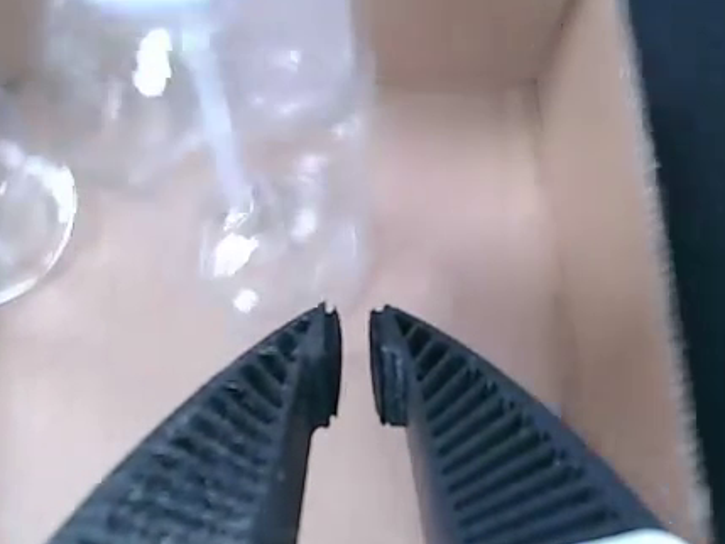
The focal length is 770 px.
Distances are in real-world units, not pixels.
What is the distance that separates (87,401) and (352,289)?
63mm

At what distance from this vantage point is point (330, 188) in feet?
0.62

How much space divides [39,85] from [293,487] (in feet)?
0.42

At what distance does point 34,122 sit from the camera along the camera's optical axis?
0.18 meters

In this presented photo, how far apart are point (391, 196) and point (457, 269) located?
25mm

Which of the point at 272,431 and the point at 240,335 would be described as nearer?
the point at 272,431

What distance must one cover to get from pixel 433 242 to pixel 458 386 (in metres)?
0.08

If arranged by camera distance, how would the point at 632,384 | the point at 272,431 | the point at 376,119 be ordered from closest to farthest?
the point at 272,431, the point at 632,384, the point at 376,119

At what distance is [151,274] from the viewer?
186 mm

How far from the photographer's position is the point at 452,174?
0.19 m

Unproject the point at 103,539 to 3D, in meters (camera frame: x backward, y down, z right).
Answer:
(-0.086, 0.028, -0.027)

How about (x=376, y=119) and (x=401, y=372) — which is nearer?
(x=401, y=372)

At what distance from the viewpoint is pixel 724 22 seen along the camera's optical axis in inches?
7.82

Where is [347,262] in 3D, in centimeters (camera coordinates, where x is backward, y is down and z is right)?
(-18.5, -0.2, -0.4)

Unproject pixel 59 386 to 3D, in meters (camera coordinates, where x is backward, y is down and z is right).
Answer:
(-0.177, 0.025, -0.067)

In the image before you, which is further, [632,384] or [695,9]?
[695,9]

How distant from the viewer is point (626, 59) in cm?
13.8

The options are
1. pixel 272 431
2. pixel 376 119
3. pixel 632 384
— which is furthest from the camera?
pixel 376 119

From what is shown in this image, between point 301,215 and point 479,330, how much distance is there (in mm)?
51

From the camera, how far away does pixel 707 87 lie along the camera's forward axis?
19.3cm

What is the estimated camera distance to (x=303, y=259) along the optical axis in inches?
7.32

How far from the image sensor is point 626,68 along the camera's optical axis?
0.14 meters

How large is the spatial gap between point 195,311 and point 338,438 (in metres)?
0.04
